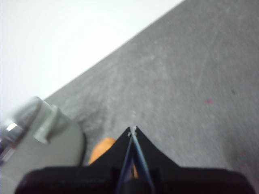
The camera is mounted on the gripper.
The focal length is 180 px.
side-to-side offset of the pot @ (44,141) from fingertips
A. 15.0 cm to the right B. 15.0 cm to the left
B.

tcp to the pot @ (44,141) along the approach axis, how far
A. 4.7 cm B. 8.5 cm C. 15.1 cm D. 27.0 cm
C.

